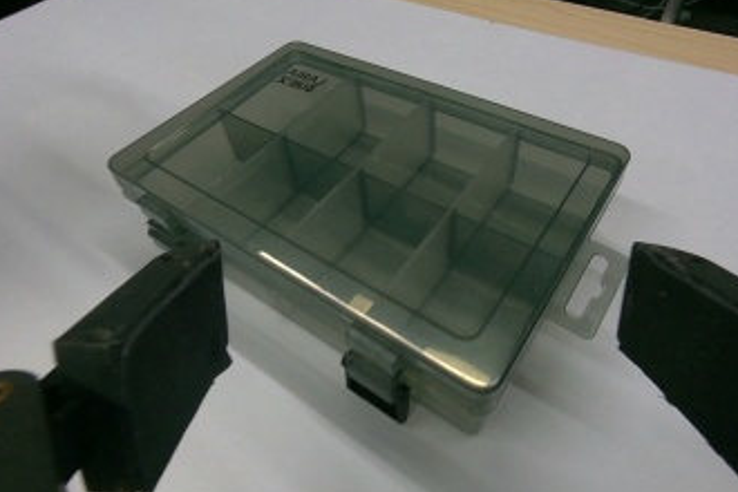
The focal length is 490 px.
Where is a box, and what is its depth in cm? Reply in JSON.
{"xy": [399, 202], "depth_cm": 22.0}
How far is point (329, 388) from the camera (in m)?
0.20
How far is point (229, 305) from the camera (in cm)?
22.8
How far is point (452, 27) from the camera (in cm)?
37.6
